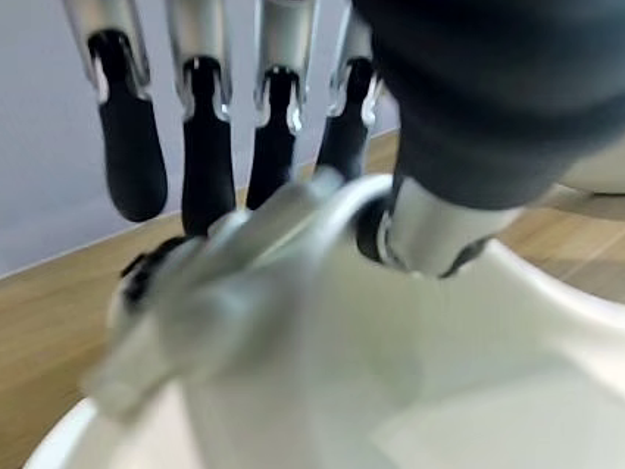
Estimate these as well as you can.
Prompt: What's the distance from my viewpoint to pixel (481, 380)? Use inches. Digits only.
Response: 5.3

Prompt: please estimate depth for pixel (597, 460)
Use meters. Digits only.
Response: 0.123

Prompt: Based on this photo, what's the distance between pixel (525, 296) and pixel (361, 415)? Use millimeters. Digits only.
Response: 64

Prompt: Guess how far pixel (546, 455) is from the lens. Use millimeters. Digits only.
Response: 123

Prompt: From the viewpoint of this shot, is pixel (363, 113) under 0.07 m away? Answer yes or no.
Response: no

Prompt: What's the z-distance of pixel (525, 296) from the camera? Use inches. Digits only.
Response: 5.7

